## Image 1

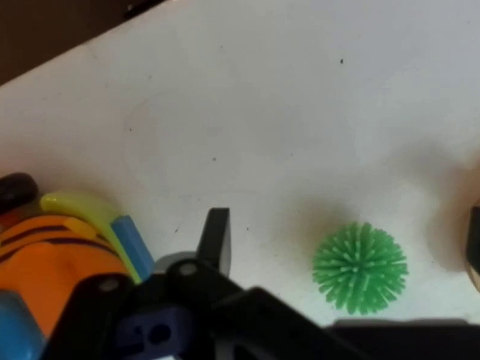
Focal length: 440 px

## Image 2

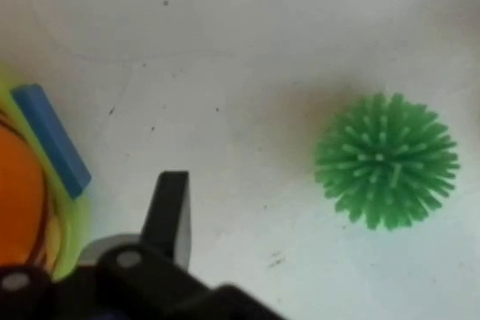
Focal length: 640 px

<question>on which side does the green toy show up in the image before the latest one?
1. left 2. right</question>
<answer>2. right</answer>
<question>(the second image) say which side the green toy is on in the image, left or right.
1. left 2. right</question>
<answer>2. right</answer>
